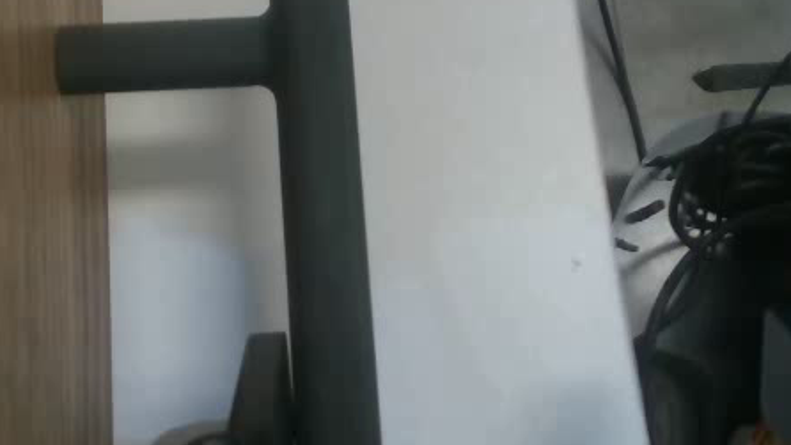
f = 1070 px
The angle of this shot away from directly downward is 10°.
